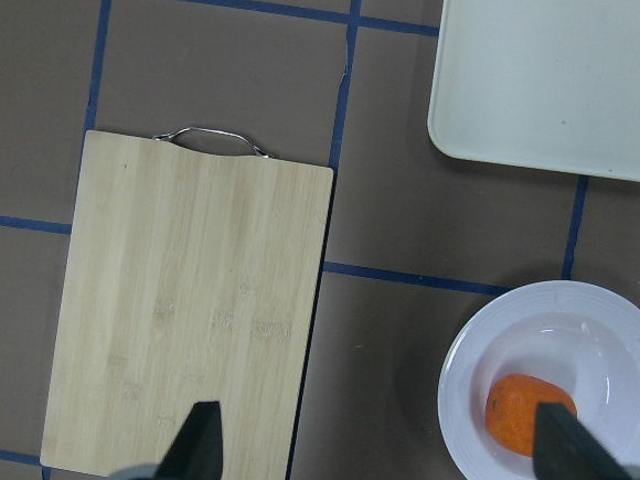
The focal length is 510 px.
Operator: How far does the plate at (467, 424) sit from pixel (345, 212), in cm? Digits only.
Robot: 23.1
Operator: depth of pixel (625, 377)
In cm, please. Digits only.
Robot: 48.4
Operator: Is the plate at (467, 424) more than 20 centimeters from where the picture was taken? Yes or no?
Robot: yes
